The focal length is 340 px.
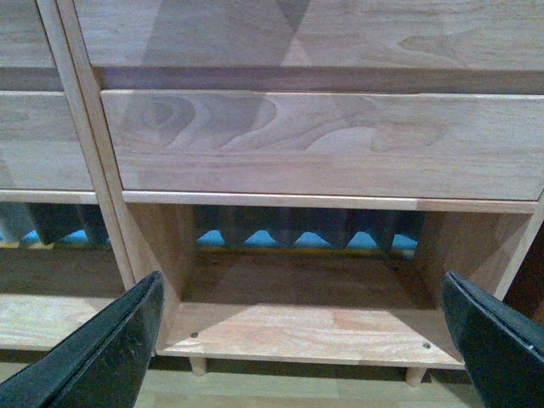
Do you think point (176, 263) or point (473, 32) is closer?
point (473, 32)

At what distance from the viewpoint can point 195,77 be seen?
1.245 ft

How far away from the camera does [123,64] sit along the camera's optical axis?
37.6 cm

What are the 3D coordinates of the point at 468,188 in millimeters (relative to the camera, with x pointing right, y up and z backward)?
(259, 26, -442)

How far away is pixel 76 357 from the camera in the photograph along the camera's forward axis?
6.6cm

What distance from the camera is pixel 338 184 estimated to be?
0.448 m

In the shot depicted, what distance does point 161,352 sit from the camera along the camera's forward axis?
659 millimetres

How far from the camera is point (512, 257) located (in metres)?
0.503

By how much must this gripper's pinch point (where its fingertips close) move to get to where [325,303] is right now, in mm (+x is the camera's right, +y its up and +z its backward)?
(114, -194, -663)

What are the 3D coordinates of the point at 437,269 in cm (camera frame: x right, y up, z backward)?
(35.8, -13.4, -72.8)

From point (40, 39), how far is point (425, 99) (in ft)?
1.420

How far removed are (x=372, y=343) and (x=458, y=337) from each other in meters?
0.644

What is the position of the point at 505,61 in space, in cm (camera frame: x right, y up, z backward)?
(24.2, 15.2, -34.8)

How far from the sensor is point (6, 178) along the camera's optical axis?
0.480 m

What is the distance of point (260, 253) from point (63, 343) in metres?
0.849

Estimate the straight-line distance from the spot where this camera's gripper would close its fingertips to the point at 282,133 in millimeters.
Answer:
329

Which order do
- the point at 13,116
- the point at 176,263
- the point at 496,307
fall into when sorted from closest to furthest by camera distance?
the point at 496,307 < the point at 13,116 < the point at 176,263

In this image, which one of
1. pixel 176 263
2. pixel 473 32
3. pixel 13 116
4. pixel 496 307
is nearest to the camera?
pixel 496 307

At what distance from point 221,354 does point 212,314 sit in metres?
0.099

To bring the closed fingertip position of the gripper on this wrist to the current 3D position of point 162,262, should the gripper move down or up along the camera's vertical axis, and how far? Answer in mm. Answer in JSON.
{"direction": "down", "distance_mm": 79}

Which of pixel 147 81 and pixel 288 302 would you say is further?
pixel 288 302

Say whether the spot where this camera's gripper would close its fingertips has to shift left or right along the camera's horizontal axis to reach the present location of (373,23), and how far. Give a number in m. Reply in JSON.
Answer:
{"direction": "right", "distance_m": 0.095}

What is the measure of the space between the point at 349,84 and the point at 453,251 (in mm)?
440

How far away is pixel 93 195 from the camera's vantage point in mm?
483

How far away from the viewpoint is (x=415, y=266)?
0.857 m

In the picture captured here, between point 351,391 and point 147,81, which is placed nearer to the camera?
point 147,81

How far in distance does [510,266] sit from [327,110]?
1.262 feet
